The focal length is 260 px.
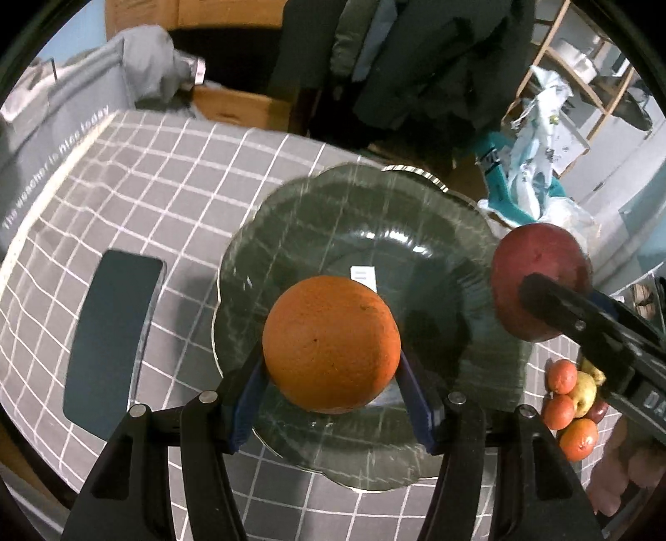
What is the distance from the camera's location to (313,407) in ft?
0.295

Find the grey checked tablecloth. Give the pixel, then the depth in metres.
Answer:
[167, 175], 0.209 metres

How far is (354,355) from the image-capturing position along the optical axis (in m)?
0.086

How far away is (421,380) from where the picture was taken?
0.086 m

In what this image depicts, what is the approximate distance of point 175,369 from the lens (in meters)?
0.157

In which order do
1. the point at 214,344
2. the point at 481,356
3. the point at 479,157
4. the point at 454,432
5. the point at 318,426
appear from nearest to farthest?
the point at 454,432, the point at 214,344, the point at 318,426, the point at 481,356, the point at 479,157

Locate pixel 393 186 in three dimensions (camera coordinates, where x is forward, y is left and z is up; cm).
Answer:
(22.1, -5.8, 8.7)

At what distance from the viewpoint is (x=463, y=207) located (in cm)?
20.5

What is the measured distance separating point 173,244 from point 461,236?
0.262 meters

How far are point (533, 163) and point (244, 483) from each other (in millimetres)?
653

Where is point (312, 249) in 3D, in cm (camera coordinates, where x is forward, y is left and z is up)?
(21.6, 1.6, 2.7)

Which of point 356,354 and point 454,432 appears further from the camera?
point 356,354

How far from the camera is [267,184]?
0.742 feet

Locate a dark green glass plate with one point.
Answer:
(375, 217)

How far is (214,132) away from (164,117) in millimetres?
88

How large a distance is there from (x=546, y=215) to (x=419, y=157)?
0.433 metres

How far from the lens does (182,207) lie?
0.205 meters

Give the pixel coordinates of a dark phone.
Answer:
(110, 333)

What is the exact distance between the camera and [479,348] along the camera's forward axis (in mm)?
200

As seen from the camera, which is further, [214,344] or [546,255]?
[214,344]
